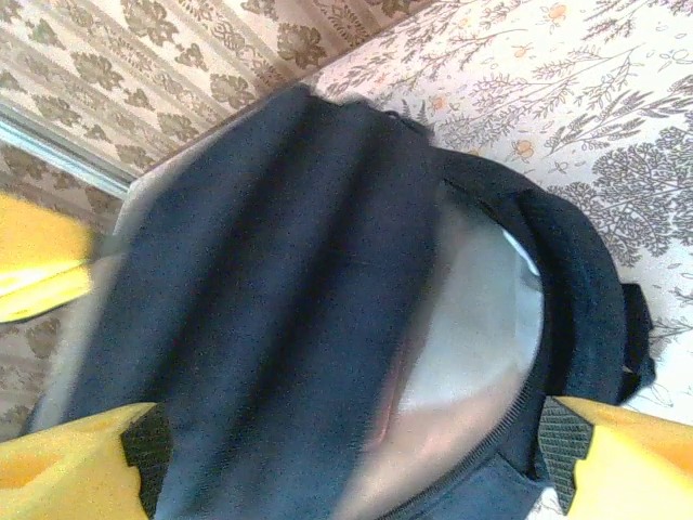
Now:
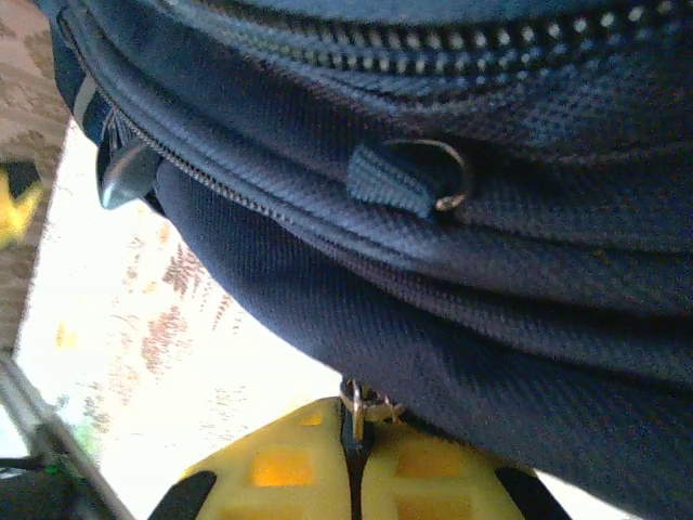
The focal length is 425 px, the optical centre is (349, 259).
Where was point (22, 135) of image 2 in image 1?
[9, 412]
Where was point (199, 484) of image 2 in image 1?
on the gripper
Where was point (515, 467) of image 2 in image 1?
on the gripper
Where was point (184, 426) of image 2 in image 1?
out of view
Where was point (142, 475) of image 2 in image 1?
out of view
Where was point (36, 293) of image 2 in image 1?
out of view
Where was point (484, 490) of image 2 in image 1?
on the gripper
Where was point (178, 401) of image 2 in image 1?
out of view
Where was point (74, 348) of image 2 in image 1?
out of view
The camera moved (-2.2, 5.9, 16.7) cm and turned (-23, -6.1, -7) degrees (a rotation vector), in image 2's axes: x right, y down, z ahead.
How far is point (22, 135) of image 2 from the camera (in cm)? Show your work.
Same point in image 1: (9, 412)
Lens distortion: small
Without the rotation = (9, 412) rotated by (23, 6.1, 7) degrees = (85, 196)
Shift in x = 85 - 22 = 63 px
Pixels from centre = 85 - 349 = -264 px
Depth = (focal length * move right - pixels from centre * move ahead) / shift = (425 * (-2.2) - (-264) * 16.7) / 63 = (-935 - (-4408.8)) / 63 = 3473.8 / 63 = 55.1 cm
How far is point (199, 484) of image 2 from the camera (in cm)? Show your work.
Same point in image 1: it moves with the camera, so can't triangulate
Estimated depth: about 5.9 cm
